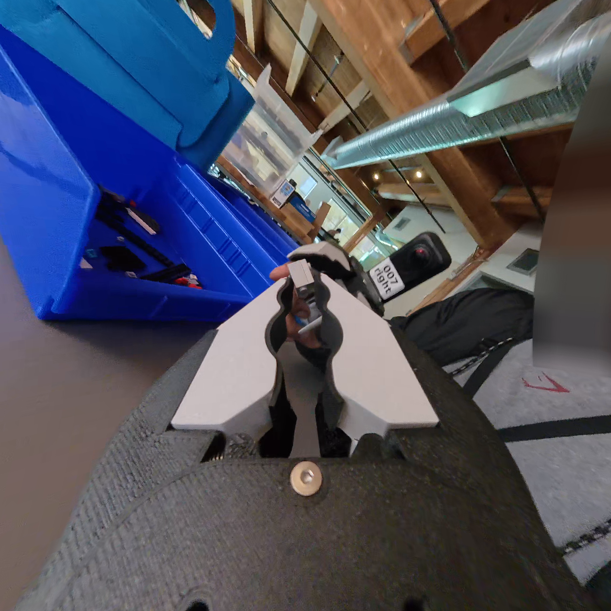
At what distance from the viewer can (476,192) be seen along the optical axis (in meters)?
3.751

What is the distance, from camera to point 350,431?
73 mm

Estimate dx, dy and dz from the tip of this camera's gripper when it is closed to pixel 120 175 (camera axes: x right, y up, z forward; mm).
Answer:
(-269, 173, 219)

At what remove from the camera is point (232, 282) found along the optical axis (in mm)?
341

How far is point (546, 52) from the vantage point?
1.346 meters

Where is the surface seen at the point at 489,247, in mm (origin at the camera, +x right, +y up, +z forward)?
(2988, 936, 4153)

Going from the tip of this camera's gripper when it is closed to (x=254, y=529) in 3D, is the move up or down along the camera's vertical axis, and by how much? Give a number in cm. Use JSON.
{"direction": "down", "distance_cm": 5.5}

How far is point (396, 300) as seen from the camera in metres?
4.770

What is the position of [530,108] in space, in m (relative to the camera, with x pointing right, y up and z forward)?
(1.468, 1.285, 1.676)

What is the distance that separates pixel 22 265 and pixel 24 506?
0.150 metres

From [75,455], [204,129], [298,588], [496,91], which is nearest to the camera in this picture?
[298,588]

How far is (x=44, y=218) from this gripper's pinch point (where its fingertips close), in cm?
16.4

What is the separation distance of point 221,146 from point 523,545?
61.1 centimetres

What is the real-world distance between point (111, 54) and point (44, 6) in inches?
3.23

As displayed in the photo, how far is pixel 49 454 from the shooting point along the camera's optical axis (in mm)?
124

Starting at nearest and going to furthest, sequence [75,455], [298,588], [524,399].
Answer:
1. [298,588]
2. [75,455]
3. [524,399]

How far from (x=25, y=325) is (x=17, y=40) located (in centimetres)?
29.1

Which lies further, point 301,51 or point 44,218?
point 301,51

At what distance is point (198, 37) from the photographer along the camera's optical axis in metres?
0.398

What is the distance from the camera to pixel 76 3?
354mm

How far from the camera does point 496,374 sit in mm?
335

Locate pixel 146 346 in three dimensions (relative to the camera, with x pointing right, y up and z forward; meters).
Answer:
(-0.134, -0.034, 0.216)

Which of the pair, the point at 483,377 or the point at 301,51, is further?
the point at 301,51

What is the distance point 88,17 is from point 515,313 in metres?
0.746

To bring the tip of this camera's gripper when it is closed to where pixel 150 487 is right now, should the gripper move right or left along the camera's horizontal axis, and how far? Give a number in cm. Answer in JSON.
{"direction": "left", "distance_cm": 3.2}

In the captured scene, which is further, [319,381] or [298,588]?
[319,381]
